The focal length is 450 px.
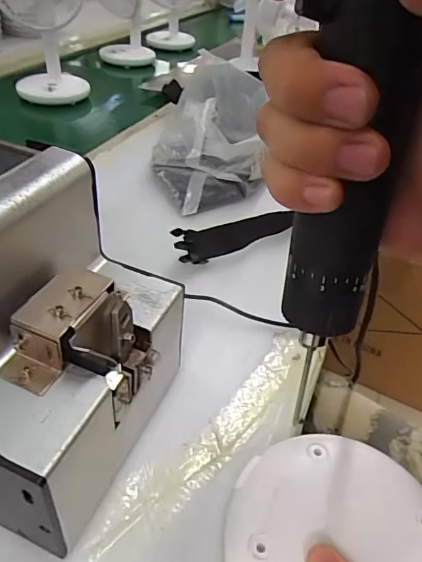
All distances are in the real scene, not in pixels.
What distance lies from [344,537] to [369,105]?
0.192 metres

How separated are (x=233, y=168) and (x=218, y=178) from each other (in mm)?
19

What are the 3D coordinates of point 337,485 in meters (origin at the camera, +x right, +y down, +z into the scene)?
(0.065, 0.104, 0.234)

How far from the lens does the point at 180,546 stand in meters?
0.228

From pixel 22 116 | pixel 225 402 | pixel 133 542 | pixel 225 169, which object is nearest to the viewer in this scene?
pixel 133 542

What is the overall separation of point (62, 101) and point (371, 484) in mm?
694

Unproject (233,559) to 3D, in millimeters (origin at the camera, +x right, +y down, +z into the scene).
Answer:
(10, 127, 212)

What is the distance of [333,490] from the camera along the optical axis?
0.231m

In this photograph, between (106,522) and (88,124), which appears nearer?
(106,522)

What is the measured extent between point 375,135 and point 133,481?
0.682 ft

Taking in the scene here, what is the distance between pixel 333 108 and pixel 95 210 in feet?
0.505

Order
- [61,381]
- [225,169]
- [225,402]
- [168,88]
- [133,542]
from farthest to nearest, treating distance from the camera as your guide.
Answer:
1. [168,88]
2. [225,169]
3. [225,402]
4. [133,542]
5. [61,381]

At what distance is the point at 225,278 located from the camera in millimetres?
389

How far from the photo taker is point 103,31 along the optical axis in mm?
1013

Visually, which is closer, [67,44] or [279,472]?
[279,472]

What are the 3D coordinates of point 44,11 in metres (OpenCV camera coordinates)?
(-0.247, -0.402, 0.656)

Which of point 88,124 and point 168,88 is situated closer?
point 168,88

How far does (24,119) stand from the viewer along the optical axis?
75.9 centimetres

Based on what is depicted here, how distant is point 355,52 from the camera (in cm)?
13.3

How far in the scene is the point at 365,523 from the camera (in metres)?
0.220

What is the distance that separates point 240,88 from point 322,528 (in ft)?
1.365

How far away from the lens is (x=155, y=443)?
0.265m

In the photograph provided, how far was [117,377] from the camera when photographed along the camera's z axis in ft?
0.695
